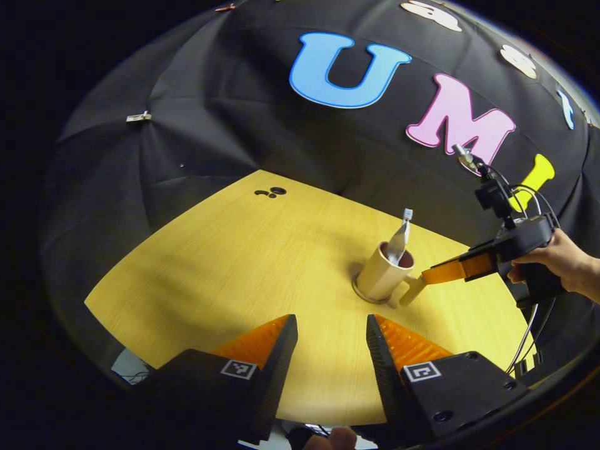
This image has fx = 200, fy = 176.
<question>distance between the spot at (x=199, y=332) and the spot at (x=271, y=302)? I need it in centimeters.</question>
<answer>12.7 centimeters</answer>
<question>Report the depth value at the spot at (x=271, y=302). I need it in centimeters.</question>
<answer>28.7 centimeters</answer>
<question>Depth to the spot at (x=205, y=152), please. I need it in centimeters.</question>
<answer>62.0 centimeters</answer>
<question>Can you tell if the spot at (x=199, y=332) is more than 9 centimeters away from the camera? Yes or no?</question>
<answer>yes</answer>
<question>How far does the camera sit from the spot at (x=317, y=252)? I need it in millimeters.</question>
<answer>426 millimeters</answer>
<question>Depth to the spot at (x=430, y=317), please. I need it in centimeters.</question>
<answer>30.5 centimeters</answer>
